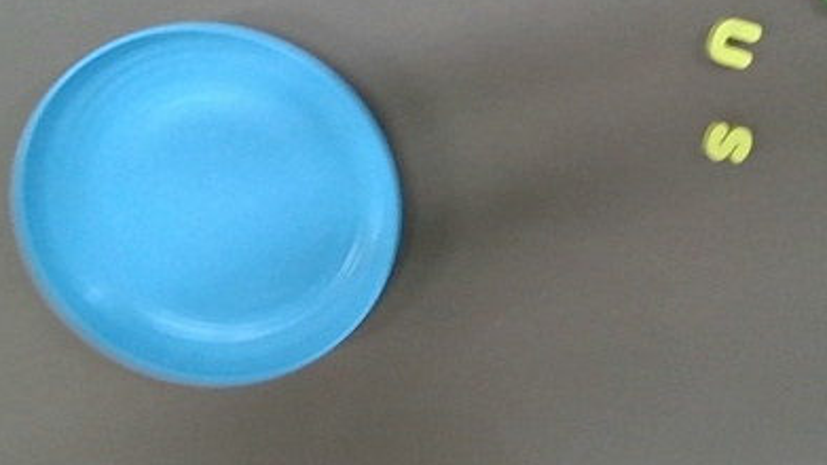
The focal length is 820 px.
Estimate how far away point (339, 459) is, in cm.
50.0
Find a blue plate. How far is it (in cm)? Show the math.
Pixel: (206, 197)
Edge pixels: (13, 203), (400, 203)
Apparent size = 400 − 13 = 387 px
Actual size ≈ 19.8 cm
Distance from the camera = focal length × actual size / apparent size = 820 × 19.8 / 387 = 42.0 cm
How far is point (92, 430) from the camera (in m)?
0.487
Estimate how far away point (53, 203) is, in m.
0.429
